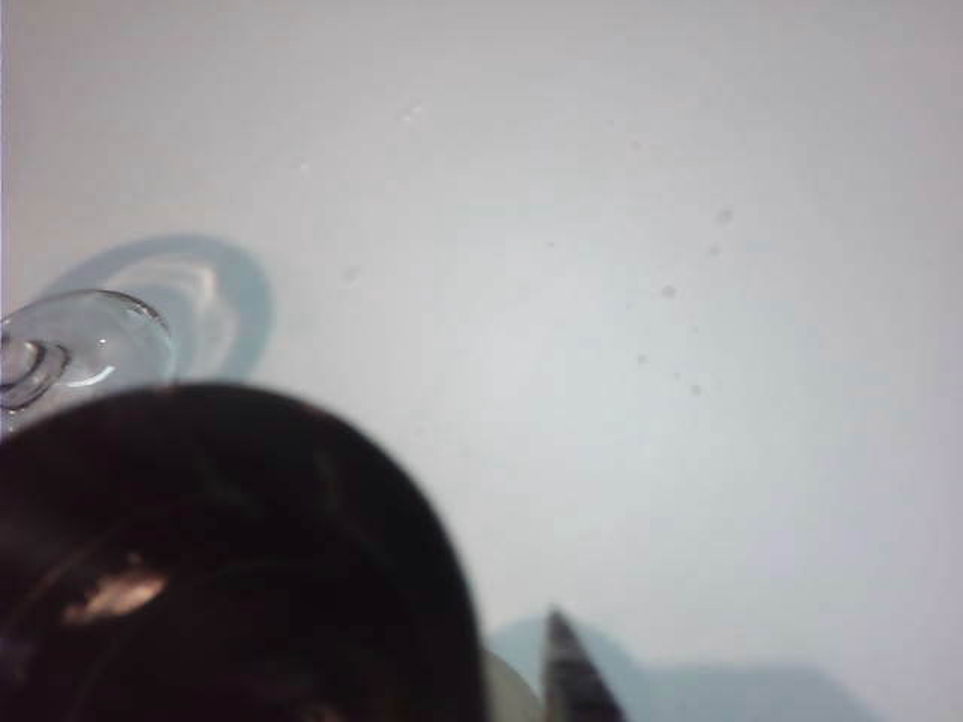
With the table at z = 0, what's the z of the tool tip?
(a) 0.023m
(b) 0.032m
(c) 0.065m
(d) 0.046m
(c) 0.065m

